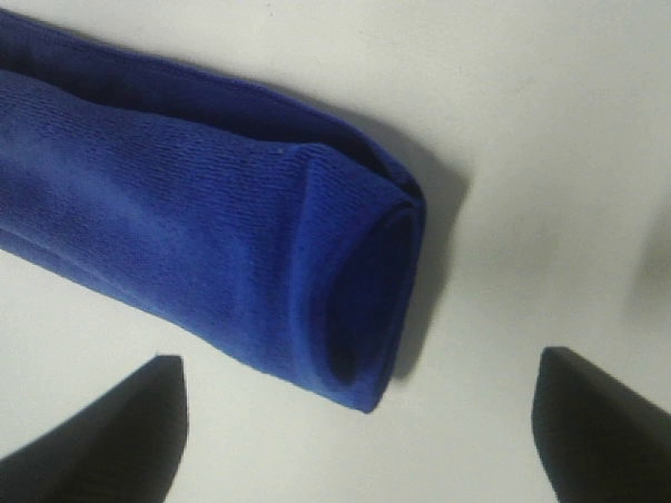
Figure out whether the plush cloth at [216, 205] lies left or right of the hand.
left
